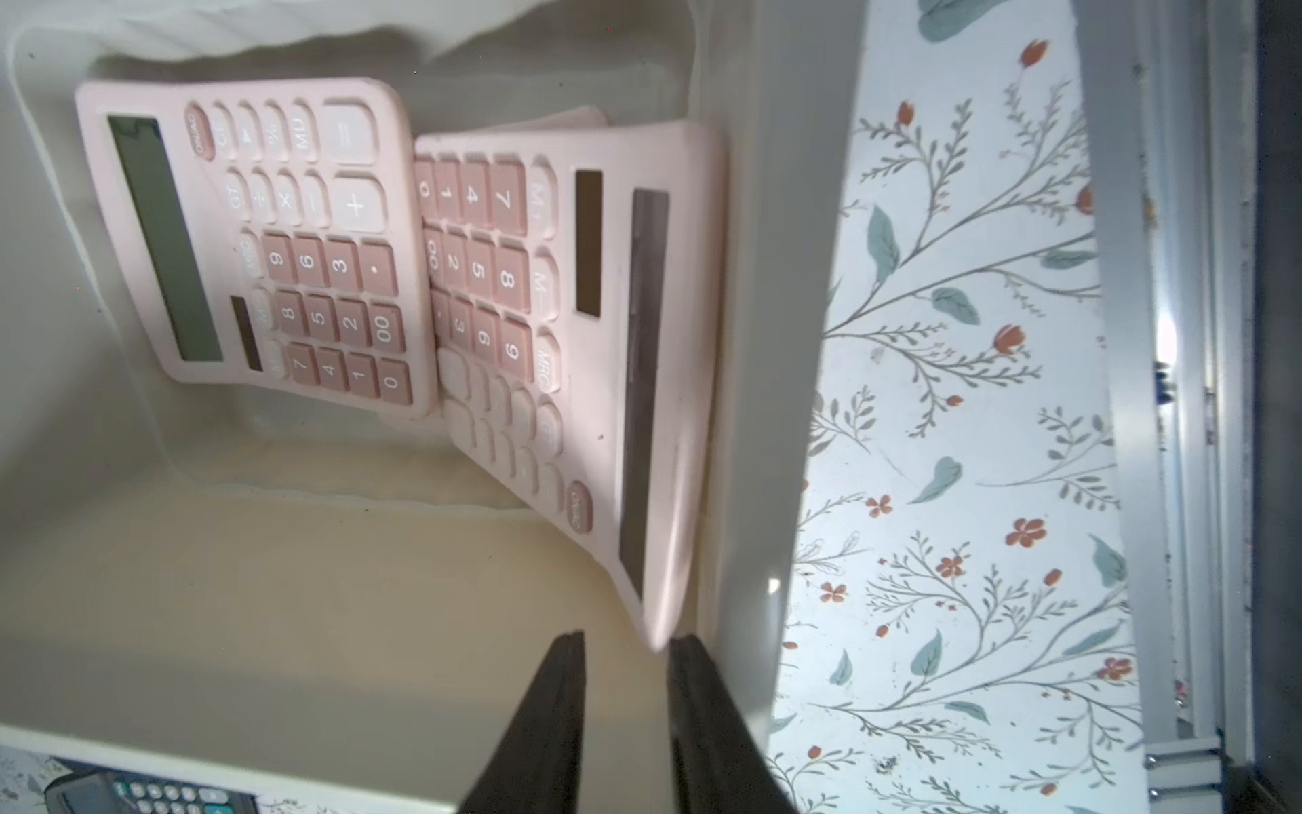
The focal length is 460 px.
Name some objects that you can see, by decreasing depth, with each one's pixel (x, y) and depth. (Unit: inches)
pink calculator: [266, 234]; 7.0 in
pink calculator: [574, 275]; 4.9 in

